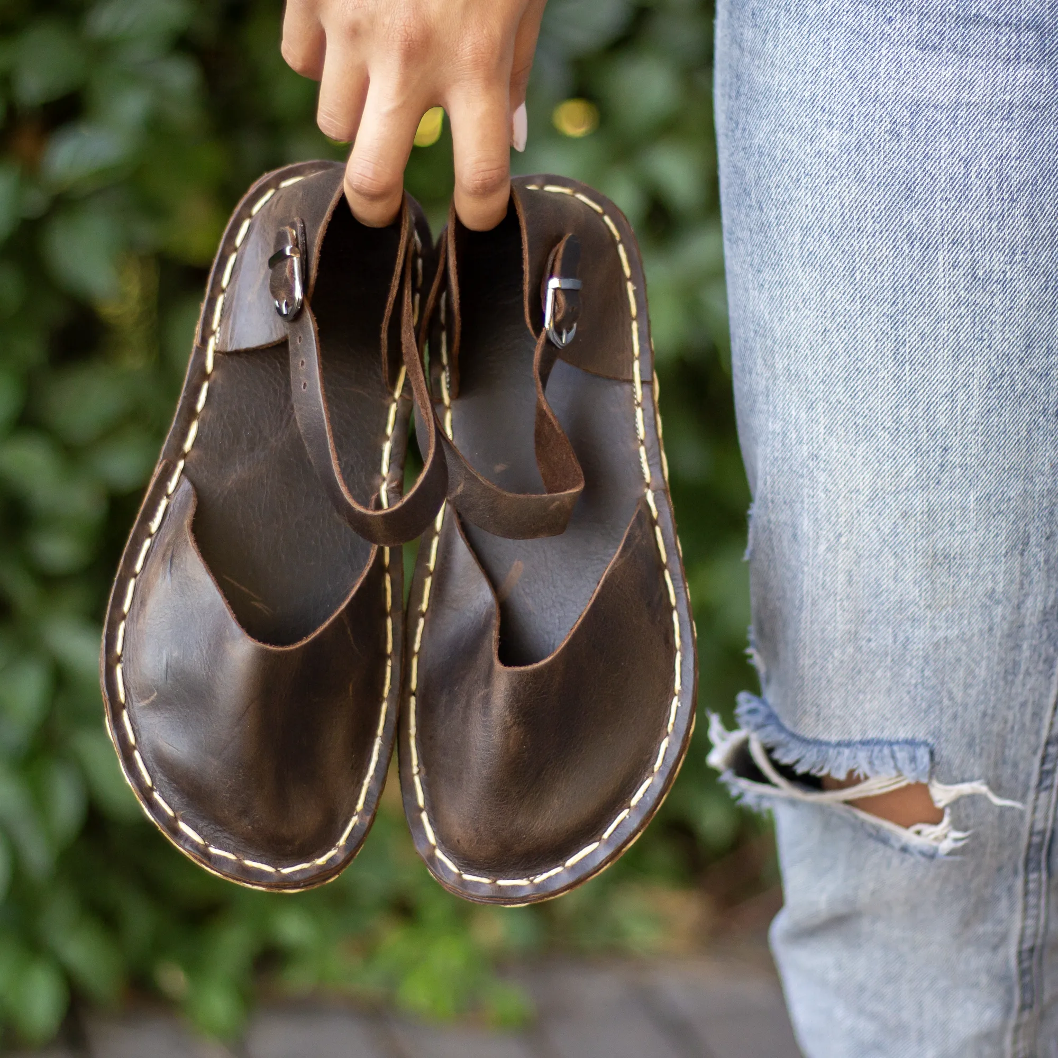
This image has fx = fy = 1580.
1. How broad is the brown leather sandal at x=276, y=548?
About 9.8 cm, judging by the image.
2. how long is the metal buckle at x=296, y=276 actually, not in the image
close to 3.4 cm
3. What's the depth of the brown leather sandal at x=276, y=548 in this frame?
Around 59.0 cm.
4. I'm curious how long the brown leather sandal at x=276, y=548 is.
around 26.5 cm
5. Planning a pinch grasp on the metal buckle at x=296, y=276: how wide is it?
Maybe 1.3 cm.
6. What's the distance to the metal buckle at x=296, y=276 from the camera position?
It's roughly 57.4 cm from the lens.
